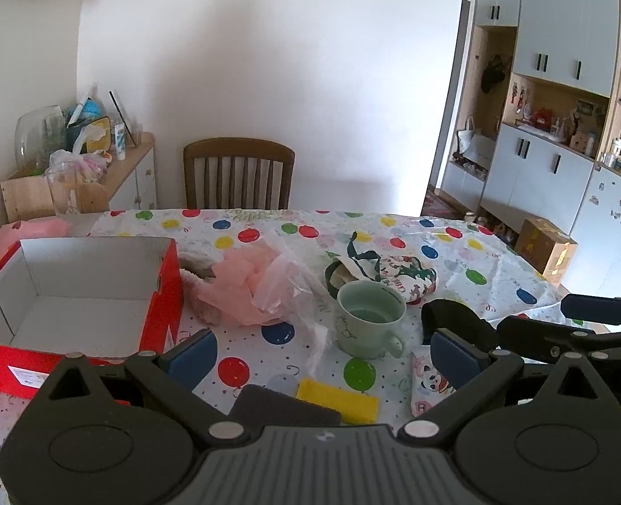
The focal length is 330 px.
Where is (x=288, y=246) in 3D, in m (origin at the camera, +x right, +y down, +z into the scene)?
(-0.040, -0.011, 0.625)

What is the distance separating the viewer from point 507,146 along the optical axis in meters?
2.205

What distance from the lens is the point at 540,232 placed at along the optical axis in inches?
67.50

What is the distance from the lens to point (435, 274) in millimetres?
537

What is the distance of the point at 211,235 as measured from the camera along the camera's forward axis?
63.0 cm

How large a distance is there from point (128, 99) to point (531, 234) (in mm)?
2294

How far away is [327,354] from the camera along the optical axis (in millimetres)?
406

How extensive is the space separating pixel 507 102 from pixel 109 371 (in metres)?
2.919

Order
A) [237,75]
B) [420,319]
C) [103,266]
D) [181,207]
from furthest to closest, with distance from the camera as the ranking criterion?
1. [181,207]
2. [237,75]
3. [420,319]
4. [103,266]

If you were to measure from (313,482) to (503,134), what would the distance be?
9.308 ft

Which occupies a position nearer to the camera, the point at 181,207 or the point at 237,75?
the point at 237,75

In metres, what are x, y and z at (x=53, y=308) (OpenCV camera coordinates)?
(-0.398, 0.086, 0.395)

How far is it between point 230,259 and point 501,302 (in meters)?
0.473

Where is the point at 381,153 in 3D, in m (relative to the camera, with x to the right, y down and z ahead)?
(0.317, -0.441, 1.427)

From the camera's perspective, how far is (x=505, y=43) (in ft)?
7.232

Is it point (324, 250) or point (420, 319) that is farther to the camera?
point (324, 250)

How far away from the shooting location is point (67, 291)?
16.37 inches

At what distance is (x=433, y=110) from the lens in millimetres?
1351

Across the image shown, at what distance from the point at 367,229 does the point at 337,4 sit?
0.969 meters

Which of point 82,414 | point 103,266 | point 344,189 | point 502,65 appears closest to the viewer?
point 82,414

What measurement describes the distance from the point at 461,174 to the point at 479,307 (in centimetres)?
267.8

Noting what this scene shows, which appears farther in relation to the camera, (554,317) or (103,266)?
(554,317)

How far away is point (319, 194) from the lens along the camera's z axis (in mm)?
1471
